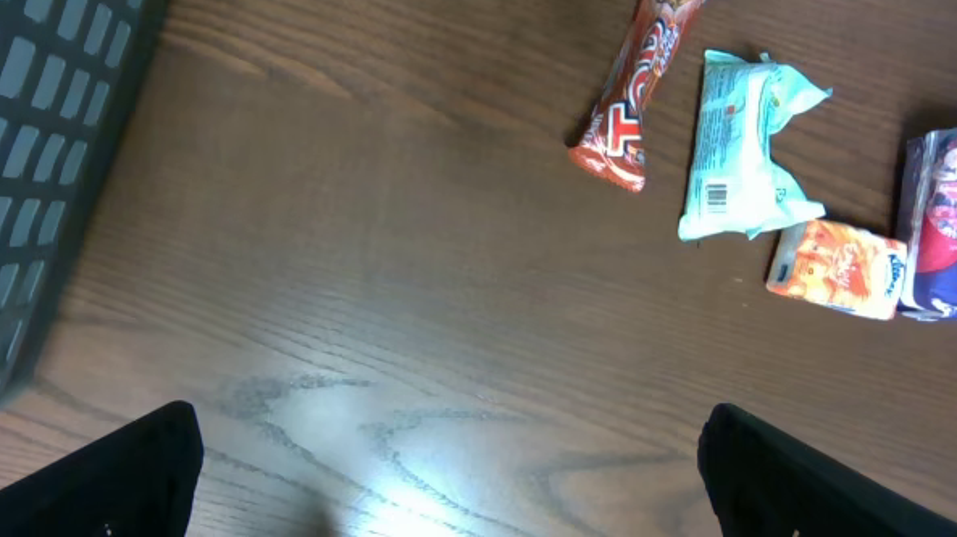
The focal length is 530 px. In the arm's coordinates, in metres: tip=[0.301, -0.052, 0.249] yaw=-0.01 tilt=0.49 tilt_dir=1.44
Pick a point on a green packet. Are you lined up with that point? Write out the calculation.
Green packet: at (744, 197)
Spot straight below the gripper: (424, 307)
Offset right in the picture ≈ 0.198 m
Offset up in the picture ≈ 0.073 m
Picture right, in the arm's axes = (cos(yaw), sin(yaw)) = (cos(-0.01), sin(-0.01)) = (1.000, -0.010)
Picture up, in the arm's axes = (-sin(yaw), cos(yaw)) = (0.010, 1.000)
Move = offset right · picture right + offset up · picture up = 0.198 · (1.000, -0.010) + 0.073 · (0.010, 1.000) = (0.199, 0.071) m
New position = tip + move = (0.301, -0.052) + (0.199, 0.071) = (0.500, 0.019) m
Length of the move = √(0.199² + 0.071²) = 0.211 m
Lined up (within 0.02 m)? 0.211 ≥ 0.02, so no
